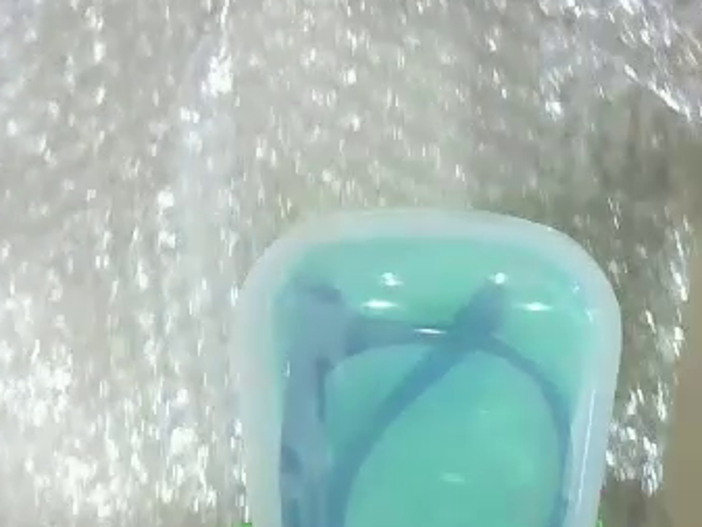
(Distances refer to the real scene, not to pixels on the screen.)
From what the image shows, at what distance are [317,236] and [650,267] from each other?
0.123m

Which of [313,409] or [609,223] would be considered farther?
[609,223]

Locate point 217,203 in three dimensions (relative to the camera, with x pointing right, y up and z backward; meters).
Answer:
(-0.036, 0.017, -0.202)

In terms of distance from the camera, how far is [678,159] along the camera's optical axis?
0.189 m

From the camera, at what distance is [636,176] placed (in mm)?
192

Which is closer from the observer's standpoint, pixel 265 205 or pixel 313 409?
pixel 313 409

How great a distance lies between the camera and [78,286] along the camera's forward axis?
0.205m

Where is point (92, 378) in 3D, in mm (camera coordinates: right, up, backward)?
(-76, -31, -211)

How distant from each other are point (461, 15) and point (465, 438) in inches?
4.83

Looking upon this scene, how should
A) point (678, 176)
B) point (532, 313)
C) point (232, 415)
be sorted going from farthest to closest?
1. point (232, 415)
2. point (678, 176)
3. point (532, 313)

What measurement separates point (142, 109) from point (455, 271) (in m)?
0.121

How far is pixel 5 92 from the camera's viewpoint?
0.630 ft

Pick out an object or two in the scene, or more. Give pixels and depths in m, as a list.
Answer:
- bubble wrap (121,232): 0.203 m
- case (423,525): 0.109 m

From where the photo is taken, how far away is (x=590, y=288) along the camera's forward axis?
10.8 cm

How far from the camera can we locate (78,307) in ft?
0.677

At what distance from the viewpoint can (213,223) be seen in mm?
203

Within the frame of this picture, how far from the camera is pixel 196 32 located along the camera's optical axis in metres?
0.192

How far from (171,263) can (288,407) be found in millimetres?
104
